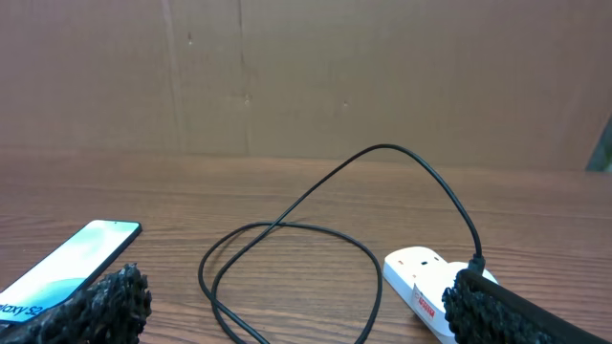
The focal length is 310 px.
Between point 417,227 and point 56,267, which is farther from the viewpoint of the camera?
point 417,227

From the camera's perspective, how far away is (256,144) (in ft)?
2.105

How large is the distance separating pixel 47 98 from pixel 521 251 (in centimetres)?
88.7

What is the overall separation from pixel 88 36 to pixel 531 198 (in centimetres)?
84.0

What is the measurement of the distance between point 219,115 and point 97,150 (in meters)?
0.295

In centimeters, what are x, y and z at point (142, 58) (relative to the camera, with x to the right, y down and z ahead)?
(-30.8, -21.5, 59.3)

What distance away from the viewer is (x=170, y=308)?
0.305 m

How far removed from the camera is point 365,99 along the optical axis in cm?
58.5

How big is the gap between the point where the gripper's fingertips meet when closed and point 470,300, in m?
0.048

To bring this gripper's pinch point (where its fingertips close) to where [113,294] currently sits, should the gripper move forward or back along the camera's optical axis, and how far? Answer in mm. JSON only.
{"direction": "back", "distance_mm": 18}

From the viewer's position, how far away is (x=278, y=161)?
627 mm

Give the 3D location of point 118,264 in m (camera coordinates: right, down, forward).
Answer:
(-0.215, 0.109, 0.358)

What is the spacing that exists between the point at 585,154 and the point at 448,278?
53.7cm

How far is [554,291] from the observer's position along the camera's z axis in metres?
0.326

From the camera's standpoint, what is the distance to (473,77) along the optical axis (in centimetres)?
55.0

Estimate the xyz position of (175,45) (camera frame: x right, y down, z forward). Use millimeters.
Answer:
(-239, -235, 577)

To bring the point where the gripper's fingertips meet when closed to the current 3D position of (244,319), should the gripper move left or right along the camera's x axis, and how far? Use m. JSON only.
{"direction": "left", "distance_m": 0.056}

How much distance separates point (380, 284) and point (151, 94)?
555 millimetres

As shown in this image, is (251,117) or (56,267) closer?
(56,267)

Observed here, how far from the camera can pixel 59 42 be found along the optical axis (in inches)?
23.42

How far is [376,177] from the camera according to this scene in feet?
1.857

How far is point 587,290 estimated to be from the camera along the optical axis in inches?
12.95

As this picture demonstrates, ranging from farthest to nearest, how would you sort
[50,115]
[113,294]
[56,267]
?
[50,115]
[56,267]
[113,294]

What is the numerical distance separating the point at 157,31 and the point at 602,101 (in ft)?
2.669

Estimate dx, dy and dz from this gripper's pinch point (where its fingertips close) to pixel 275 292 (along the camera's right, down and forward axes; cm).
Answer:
(-2.8, 9.3, 22.9)

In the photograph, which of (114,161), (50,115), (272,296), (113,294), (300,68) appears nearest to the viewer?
(113,294)

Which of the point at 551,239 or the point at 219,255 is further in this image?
the point at 551,239
